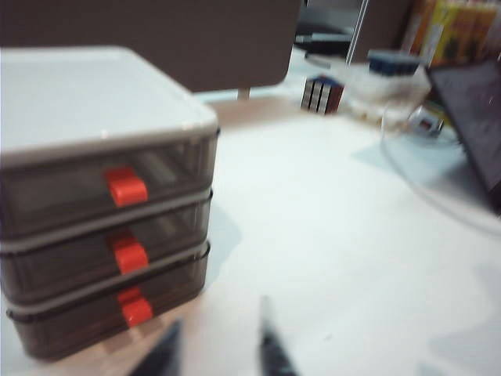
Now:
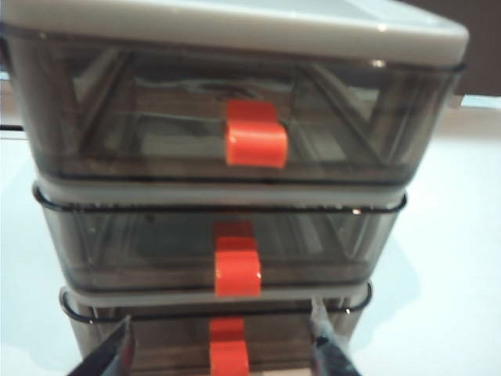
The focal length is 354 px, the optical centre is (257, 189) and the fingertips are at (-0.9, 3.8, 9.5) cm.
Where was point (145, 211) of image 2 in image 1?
[63, 243]
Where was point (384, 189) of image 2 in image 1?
[200, 190]
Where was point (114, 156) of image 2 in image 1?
[40, 217]
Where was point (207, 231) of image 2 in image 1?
[105, 242]
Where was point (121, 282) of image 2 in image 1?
[51, 291]
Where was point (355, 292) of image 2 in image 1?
[201, 247]
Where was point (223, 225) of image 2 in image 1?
[114, 236]
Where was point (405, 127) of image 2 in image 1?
[202, 158]
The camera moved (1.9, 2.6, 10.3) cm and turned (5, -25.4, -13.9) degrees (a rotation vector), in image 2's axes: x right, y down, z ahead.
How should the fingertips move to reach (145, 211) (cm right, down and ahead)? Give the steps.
In image 1: (63, 243)
Lens distortion: small
With the camera's turn undone = (63, 243) rotated by (-5, 25.4, 13.9) degrees = (224, 241)
Parallax in x = 224 − 145 = 79 px
Pixels from centre = 224 − 257 = -33 px
Depth = (focal length × move right − pixels from centre × move ahead) / parallax = (354 × 1.9 − (-33) × 10.3) / 79 = (672.6 − (-339.9)) / 79 = 1012.5 / 79 = 12.8 cm
Right of the camera = (x − centre x) × depth / focal length = (145 − 257) × 12.8 / 354 = -4.0 cm
Down from the camera = (y − centre y) × depth / focal length = (211 − 189) × 12.8 / 354 = 0.8 cm
From the fingertips = (right, down, depth) − fingertips = (-4.0, 0.8, 12.8) − (-0.9, 3.8, 9.5) = (-3.1, -3.0, 3.3) cm
Is that point where the fingertips would close? no
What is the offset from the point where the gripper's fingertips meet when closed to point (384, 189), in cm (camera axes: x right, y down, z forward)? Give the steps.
In image 1: (200, 190)
Lens distortion: small
With the camera's turn undone = (200, 190) rotated by (-5, 25.4, 13.9) degrees = (356, 227)
Parallax in y = 227 − 189 = 38 px
Pixels from centre = 227 − 189 = 38 px
Depth = (focal length × move down − pixels from centre × move ahead) / parallax = (354 × 2.6 − 38 × 10.3) / 38 = (920.4 − 391.4) / 38 = 529 / 38 = 13.9 cm
Right of the camera = (x − centre x) × depth / focal length = (384 − 257) × 13.9 / 354 = 5.0 cm
Down from the camera = (y − centre y) × depth / focal length = (189 − 189) × 13.9 / 354 = 0.0 cm
From the fingertips = (right, down, depth) − fingertips = (5.0, 0.0, 13.9) − (-0.9, 3.8, 9.5) = (5.9, -3.8, 4.4) cm
Is that point where the fingertips would close? no
